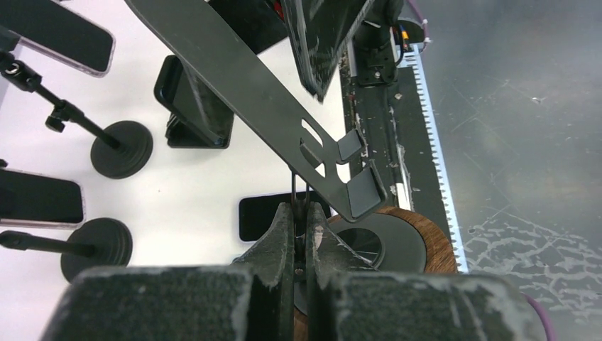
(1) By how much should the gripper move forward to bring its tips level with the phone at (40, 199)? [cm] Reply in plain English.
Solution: Projected onto the approach axis, the distance from the fingertips to the phone at (40, 199) comes to 11.9 centimetres.
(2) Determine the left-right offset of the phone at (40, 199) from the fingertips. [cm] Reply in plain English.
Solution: The side offset from the fingertips to the phone at (40, 199) works out to 30.2 centimetres to the left.
